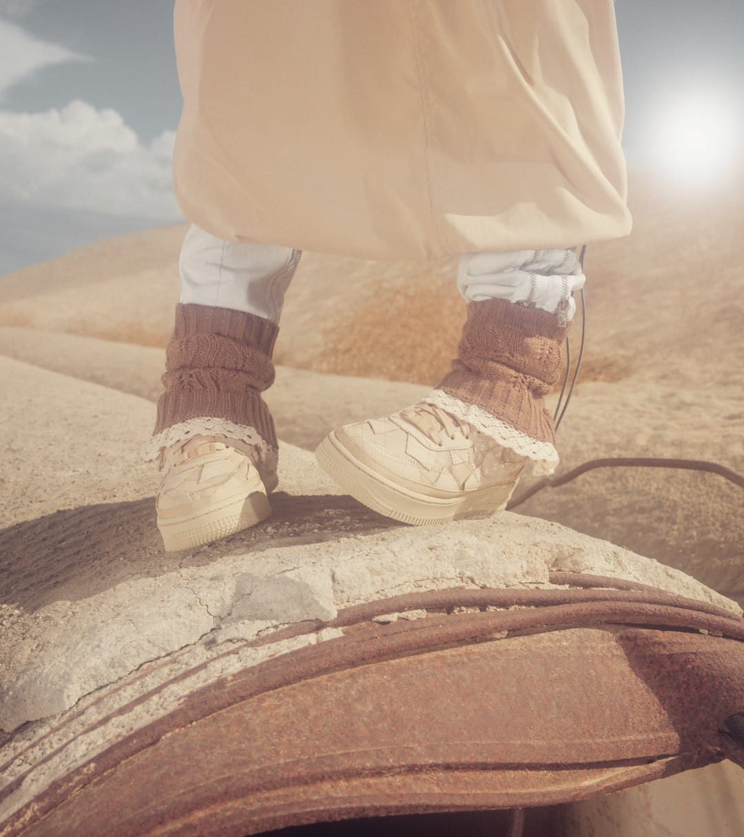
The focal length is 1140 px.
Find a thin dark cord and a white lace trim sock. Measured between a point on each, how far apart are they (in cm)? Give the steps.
Thin dark cord: pixel (579, 363), depth: about 154.5 cm
White lace trim sock: pixel (216, 428), depth: about 138.5 cm
Difference in the image plane: about 47.8 cm
Depth difference = 154.5 - 138.5 = 16.0 cm
Distance = sqrt(difference in the image plane^2 + depth difference^2) = sqrt(47.8^2 + 16.0^2) = 50.4 cm
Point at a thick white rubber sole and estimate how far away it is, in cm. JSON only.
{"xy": [402, 495], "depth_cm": 131.4}
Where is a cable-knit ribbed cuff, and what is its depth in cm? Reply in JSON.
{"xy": [508, 365], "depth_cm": 135.8}
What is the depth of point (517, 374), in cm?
136.0
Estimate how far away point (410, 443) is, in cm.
133.1
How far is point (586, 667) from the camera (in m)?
1.111
